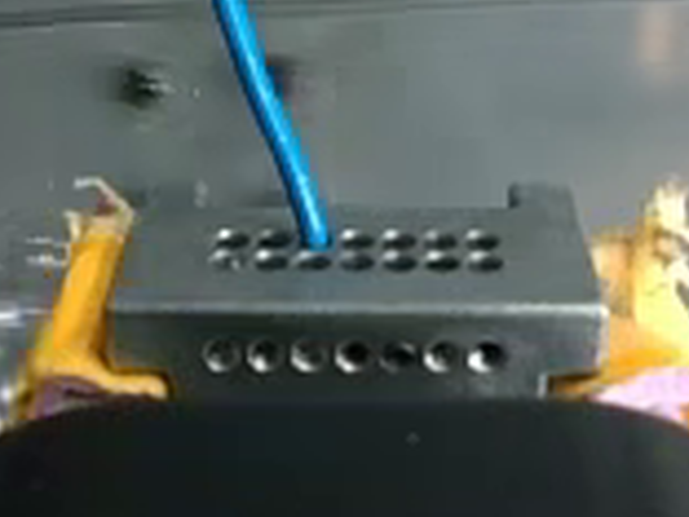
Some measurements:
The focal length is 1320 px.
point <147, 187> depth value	300 mm
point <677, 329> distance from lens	123 mm
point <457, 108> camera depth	280 mm
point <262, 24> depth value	283 mm
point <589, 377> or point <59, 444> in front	point <59, 444>
